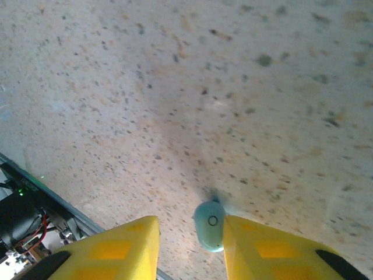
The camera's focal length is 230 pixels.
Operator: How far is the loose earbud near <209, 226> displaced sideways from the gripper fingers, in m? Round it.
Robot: right by 0.01 m
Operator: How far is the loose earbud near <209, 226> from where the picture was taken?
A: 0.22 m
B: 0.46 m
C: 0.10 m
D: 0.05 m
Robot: C: 0.10 m
